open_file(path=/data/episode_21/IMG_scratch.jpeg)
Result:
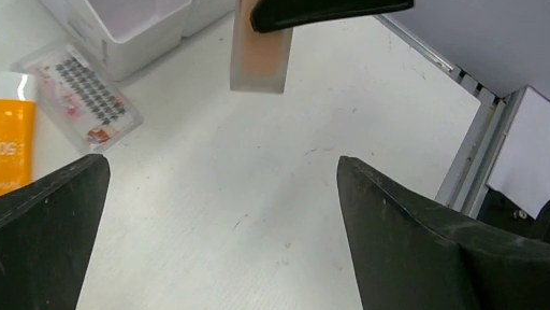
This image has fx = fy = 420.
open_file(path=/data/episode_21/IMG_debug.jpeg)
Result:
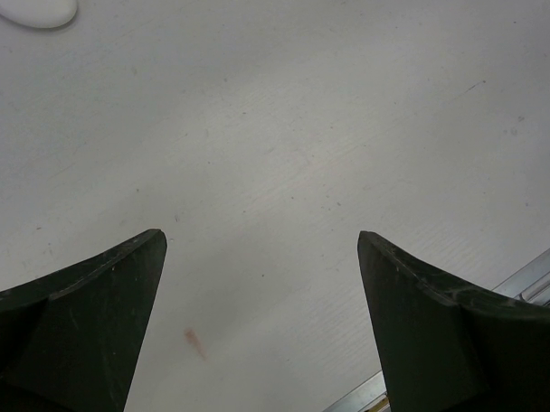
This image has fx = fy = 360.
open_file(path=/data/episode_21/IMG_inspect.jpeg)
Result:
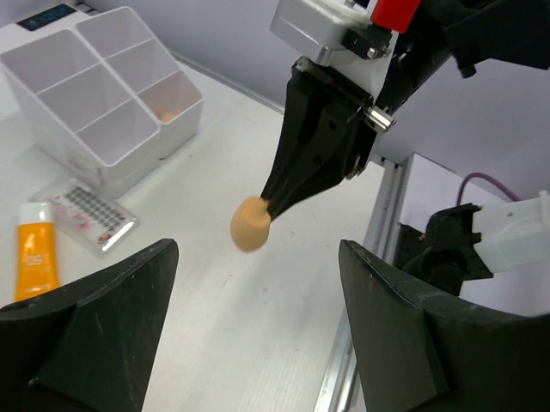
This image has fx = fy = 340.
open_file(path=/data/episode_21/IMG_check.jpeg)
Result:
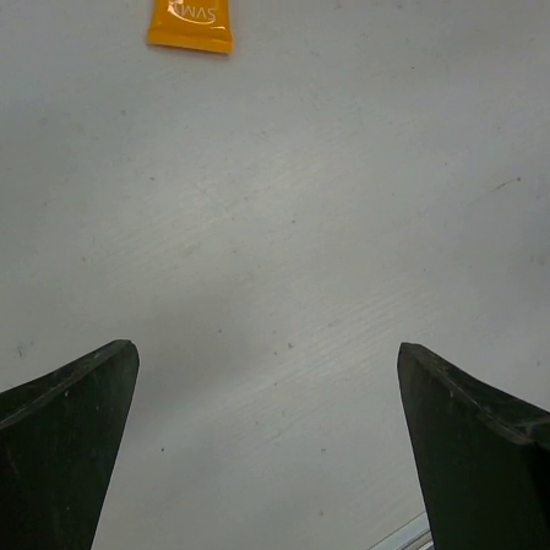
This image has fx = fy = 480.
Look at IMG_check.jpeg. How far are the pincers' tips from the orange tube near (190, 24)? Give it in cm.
20.3 centimetres
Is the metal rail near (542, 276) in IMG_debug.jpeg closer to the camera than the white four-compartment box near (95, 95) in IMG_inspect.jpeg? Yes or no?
yes
